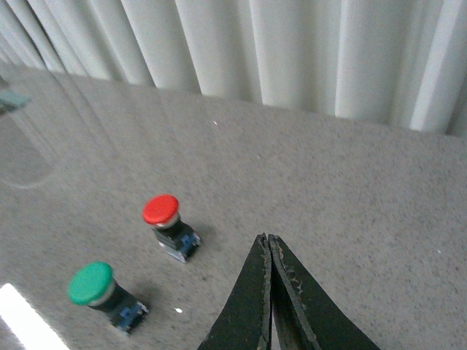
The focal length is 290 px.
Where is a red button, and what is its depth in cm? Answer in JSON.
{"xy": [161, 208], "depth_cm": 28.7}
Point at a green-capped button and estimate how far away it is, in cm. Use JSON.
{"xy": [91, 281], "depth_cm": 24.1}
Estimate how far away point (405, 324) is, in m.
0.244
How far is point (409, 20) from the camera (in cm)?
37.3
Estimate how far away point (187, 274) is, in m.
0.320
